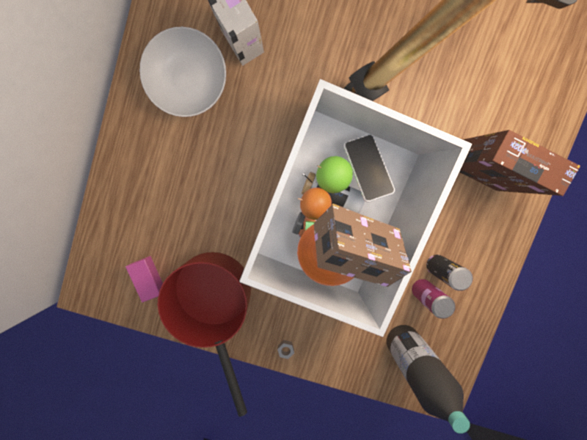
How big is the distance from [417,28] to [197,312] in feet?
2.545

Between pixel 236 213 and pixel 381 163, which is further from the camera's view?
pixel 236 213

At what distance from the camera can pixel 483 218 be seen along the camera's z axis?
87.0 centimetres

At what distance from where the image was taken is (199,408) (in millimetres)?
1583

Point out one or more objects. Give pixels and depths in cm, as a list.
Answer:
- box (238,28): 64.7 cm
- nut (285,353): 89.8 cm
- can (449,272): 75.9 cm

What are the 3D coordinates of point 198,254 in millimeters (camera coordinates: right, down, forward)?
(-241, 87, 872)

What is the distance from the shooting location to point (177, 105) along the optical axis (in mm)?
809

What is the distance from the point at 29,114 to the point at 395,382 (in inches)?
40.64

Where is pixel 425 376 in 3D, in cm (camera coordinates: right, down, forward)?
(26.4, 31.4, 68.8)

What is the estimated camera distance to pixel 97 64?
2.585 ft

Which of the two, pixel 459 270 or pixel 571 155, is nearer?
pixel 459 270

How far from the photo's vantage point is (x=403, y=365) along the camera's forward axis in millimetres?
776

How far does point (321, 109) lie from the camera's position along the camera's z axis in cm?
78.9

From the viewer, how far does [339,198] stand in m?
0.793

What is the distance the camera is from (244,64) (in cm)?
81.5

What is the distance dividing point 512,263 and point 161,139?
93.9 centimetres

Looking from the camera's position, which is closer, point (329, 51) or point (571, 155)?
point (329, 51)

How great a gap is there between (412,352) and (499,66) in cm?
70.5
